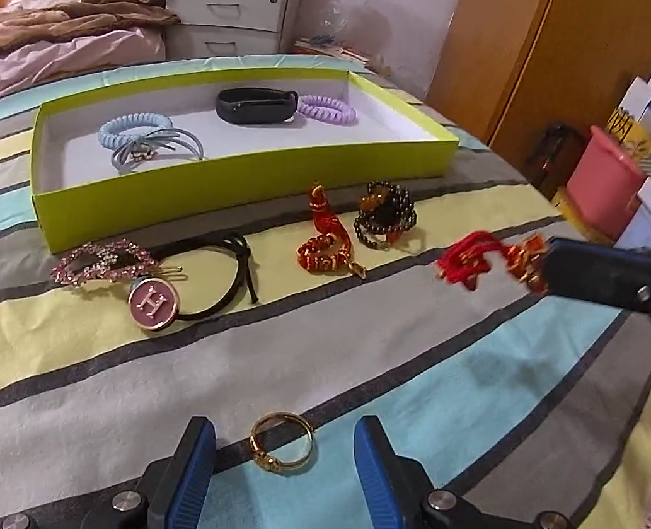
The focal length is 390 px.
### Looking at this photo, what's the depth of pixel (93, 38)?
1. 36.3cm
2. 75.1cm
2

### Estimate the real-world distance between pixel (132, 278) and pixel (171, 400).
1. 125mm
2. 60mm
2

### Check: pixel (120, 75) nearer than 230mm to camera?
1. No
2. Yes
1

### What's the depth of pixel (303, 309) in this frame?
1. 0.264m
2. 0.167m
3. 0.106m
2

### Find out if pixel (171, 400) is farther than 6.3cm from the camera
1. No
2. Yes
2

